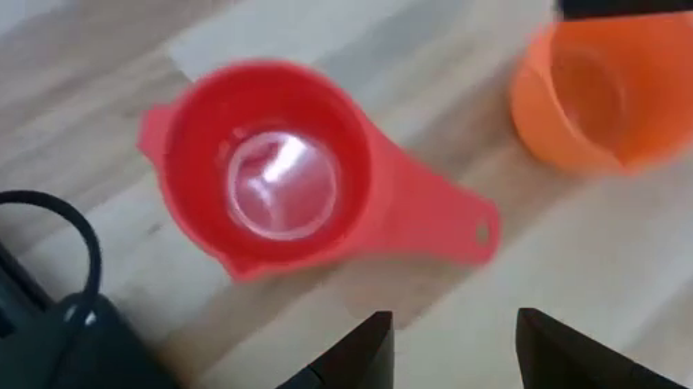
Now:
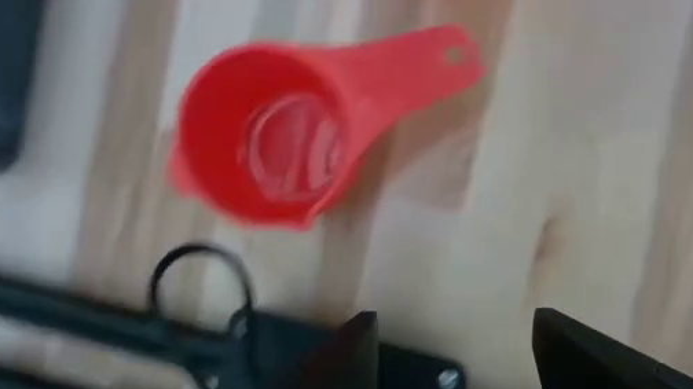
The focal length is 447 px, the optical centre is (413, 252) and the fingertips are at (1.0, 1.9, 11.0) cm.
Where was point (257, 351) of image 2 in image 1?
[75, 347]
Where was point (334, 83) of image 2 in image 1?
[373, 173]
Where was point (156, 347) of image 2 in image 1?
out of view
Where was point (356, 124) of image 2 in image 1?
[365, 228]
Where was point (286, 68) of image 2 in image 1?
[340, 122]
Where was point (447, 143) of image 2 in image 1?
[412, 284]
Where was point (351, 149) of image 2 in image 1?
[343, 242]
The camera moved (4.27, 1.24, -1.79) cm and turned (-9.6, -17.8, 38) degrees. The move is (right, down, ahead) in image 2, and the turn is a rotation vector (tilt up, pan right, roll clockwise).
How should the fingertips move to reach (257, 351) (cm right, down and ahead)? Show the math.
Same point in image 1: (75, 347)
Lens distortion: small
Corrected for the turn = (75, 347) rotated by (9.6, 17.8, -38) degrees = (339, 382)
Parallax in x = 339 - 257 = 82 px
Pixels from centre = 339 - 413 = -74 px
Depth = (focal length · move right - pixels from centre · move ahead) / parallax = (447 · 4.27 - (-74) · (-1.79)) / 82 = (1908.69 - 132.46) / 82 = 1776.23 / 82 = 21.7 cm
Right of the camera = (x - centre x) · depth / focal length = (257 - 413) · 21.7 / 447 = -7.6 cm
Down from the camera = (y - centre y) · depth / focal length = (351 - 252) · 21.7 / 447 = 4.8 cm
From the fingertips = (right, down, depth) - fingertips = (-7.6, 4.8, 21.7) - (1.0, 1.9, 11.0) = (-8.6, 2.9, 10.7) cm
Would the fingertips close on that exact spot? no
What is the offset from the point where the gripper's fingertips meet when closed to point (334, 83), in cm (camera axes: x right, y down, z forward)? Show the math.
Same point in image 1: (373, 173)
Lens distortion: small
Corrected for the turn = (373, 173) rotated by (9.6, 17.8, -38) degrees = (437, 96)
Parallax in x = 437 - 334 = 103 px
Pixels from centre = 437 - 413 = 24 px
Depth = (focal length · move right - pixels from centre · move ahead) / parallax = (447 · 4.27 - 24 · (-1.79)) / 103 = (1908.69 - (-42.96)) / 103 = 1951.65 / 103 = 18.9 cm
Right of the camera = (x - centre x) · depth / focal length = (334 - 413) · 18.9 / 447 = -3.3 cm
Down from the camera = (y - centre y) · depth / focal length = (83 - 252) · 18.9 / 447 = -7.1 cm
From the fingertips = (right, down, depth) - fingertips = (-3.3, -7.1, 18.9) - (1.0, 1.9, 11.0) = (-4.3, -9.0, 7.9) cm
Would the fingertips close on that exact spot? no
